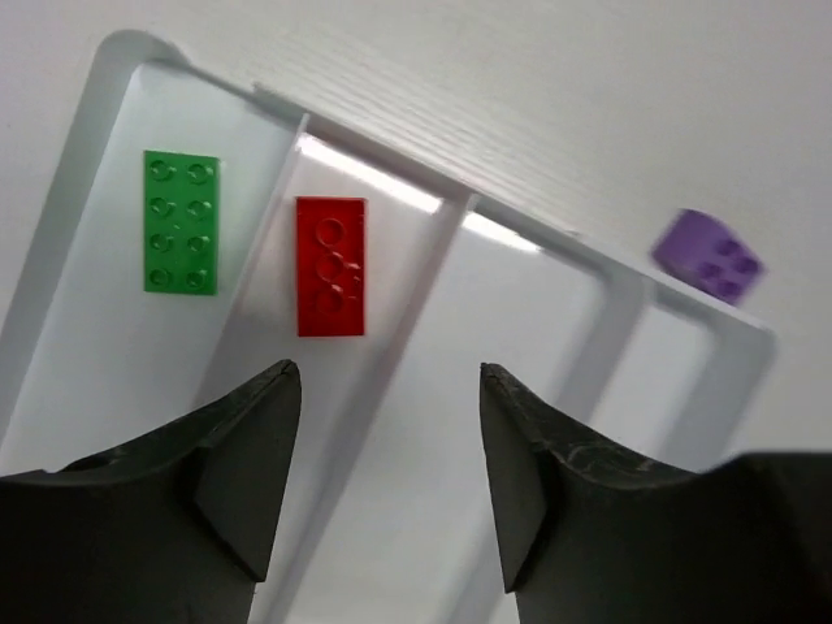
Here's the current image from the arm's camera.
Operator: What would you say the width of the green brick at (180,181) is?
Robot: 1.3 inches.
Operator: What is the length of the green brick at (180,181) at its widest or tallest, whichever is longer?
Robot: 2.5 inches.
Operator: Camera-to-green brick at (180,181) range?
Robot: 8.9 inches.
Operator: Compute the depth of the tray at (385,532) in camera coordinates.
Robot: 11.4 inches.
